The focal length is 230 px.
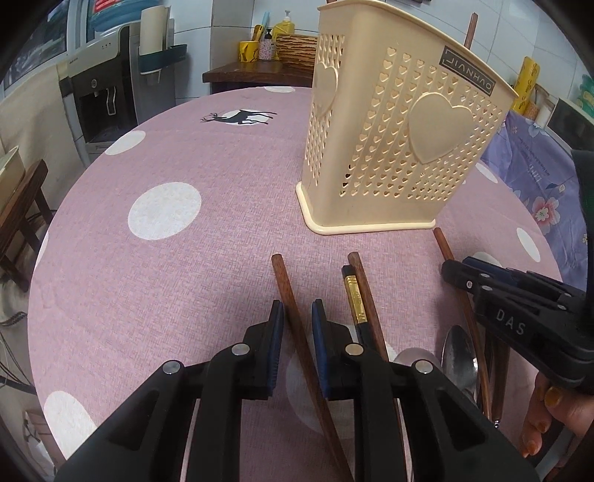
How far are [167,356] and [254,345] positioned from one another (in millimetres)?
66

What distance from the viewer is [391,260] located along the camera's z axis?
16.4 cm

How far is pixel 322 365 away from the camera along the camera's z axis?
7.4 centimetres

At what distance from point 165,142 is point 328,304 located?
10.67 inches

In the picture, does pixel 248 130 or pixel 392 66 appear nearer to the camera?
pixel 392 66

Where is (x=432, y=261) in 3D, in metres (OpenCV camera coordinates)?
(0.114, 0.011, 0.169)

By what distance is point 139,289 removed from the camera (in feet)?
0.404

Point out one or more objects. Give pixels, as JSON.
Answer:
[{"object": "grey water dispenser", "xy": [107, 92]}]

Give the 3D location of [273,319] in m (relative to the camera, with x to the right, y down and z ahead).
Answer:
(-0.011, 0.032, 0.098)

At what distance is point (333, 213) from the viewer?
0.157 metres

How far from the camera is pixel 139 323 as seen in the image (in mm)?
111

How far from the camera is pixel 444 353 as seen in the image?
0.384 feet

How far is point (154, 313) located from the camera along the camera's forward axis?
11.6 centimetres

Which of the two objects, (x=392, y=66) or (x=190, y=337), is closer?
(x=392, y=66)

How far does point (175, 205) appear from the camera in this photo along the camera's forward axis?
0.170 m

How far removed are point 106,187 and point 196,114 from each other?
0.195 metres

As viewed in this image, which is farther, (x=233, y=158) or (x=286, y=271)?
(x=233, y=158)

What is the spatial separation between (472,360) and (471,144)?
153mm
